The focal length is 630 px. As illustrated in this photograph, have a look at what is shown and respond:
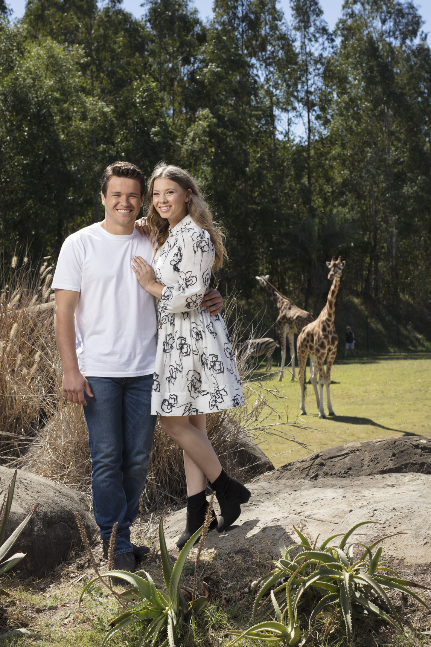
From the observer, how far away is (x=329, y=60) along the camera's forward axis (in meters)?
27.9

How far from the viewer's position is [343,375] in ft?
48.6

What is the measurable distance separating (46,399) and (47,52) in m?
19.7

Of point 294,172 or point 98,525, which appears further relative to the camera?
point 294,172

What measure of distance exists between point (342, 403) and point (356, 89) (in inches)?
815

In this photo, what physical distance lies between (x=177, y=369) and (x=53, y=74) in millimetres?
21120

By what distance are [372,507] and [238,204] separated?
901 inches

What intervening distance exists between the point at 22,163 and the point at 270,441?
15213mm

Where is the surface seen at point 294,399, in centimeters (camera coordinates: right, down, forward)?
(140, 134, 1119)

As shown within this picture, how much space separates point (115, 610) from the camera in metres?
2.74

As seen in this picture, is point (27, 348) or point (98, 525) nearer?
point (98, 525)

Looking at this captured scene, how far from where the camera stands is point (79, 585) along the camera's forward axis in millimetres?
3119

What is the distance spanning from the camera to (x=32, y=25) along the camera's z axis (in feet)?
91.4

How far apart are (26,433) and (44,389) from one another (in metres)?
0.39

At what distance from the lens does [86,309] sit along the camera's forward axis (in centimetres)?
307

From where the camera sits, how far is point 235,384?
3.16 metres

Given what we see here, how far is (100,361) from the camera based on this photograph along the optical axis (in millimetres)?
3041

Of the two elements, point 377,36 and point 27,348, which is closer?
point 27,348

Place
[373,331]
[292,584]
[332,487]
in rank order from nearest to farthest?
[292,584] < [332,487] < [373,331]

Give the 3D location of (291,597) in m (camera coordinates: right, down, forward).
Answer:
(0.29, 1.05, 2.42)

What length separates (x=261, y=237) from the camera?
85.5 feet

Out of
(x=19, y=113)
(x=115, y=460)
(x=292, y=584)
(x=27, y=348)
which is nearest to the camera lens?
(x=292, y=584)

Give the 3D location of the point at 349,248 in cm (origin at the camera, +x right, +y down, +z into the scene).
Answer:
(593, -331, 2778)
